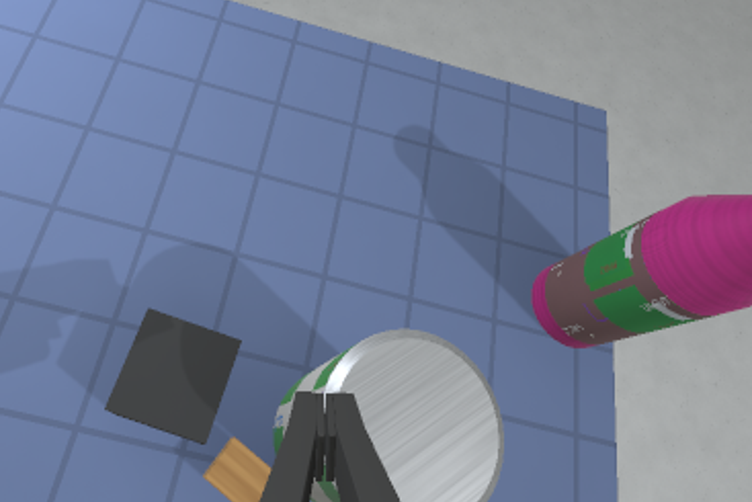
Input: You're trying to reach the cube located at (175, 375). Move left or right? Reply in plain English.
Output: Hmm, left.
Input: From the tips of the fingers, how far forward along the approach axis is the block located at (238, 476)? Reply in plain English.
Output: About 69mm, forward only.
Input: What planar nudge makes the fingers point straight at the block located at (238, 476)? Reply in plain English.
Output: 36mm to the left and 84mm down, roughly.
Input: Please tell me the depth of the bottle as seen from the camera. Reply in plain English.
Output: About 251mm.
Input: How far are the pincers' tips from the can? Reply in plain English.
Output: I estimate 38mm.
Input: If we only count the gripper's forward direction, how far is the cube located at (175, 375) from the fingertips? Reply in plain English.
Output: The cube located at (175, 375): 75mm.
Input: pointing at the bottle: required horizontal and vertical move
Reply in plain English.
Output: Shift it 156mm to the right and 17mm up.
